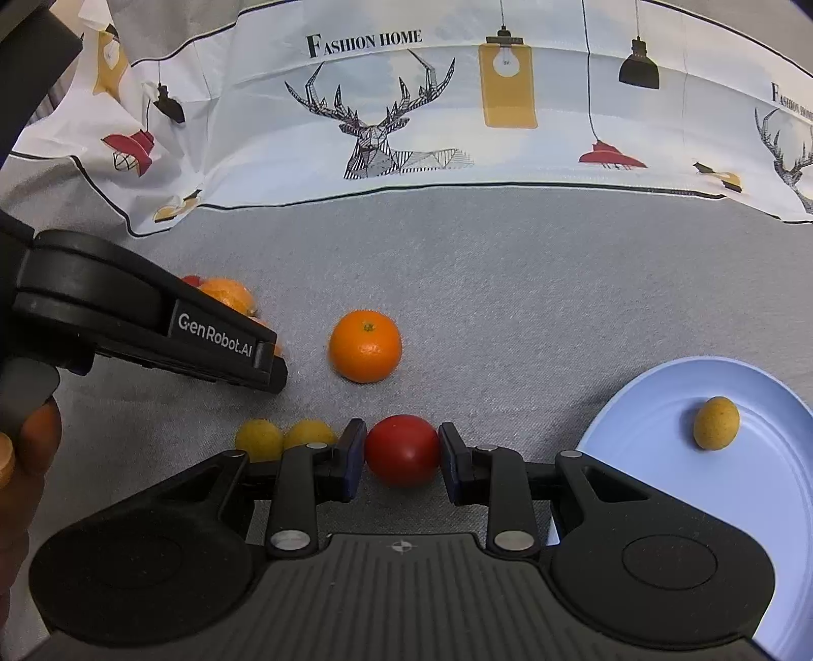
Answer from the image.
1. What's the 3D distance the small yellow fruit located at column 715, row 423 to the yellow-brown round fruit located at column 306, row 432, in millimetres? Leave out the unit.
200
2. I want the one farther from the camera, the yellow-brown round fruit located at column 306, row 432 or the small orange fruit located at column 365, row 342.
small orange fruit
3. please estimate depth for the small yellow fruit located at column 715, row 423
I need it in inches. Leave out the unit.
5
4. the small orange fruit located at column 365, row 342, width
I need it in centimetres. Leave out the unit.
4
